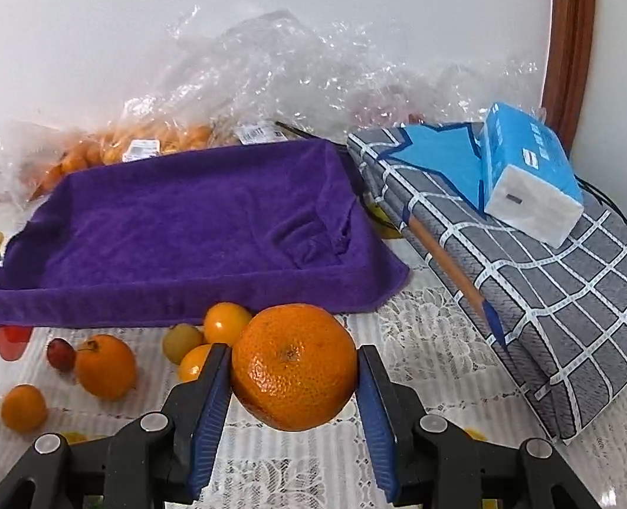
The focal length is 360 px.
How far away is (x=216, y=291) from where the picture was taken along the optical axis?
23.7cm

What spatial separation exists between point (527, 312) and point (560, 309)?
54mm

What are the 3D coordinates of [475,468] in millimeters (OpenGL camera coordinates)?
(35, -45, -62)

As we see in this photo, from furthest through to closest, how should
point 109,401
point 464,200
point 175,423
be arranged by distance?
point 464,200, point 109,401, point 175,423

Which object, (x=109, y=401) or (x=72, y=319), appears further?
(x=72, y=319)

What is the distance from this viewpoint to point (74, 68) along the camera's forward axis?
426 millimetres

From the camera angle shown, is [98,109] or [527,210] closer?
[527,210]

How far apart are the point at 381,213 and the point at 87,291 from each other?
27.0 cm

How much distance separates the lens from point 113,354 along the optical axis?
197mm

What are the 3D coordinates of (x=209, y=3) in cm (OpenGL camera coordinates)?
(-13.9, 35.0, -40.2)

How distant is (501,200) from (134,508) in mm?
317

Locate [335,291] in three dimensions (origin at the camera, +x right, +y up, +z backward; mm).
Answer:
(15, -24, -243)

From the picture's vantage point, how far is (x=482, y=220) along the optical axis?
0.926 ft

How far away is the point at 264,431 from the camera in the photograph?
194 millimetres

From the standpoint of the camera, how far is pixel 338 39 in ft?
1.43

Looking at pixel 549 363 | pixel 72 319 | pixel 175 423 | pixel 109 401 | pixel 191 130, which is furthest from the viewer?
pixel 191 130

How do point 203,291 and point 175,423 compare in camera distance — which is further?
point 203,291

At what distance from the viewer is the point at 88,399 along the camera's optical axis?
0.664 ft

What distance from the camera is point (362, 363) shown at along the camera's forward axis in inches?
4.36

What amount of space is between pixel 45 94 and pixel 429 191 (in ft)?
1.97

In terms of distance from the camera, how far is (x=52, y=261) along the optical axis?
0.990 ft

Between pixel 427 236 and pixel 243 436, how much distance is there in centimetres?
19.6

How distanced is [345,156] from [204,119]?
0.21 m
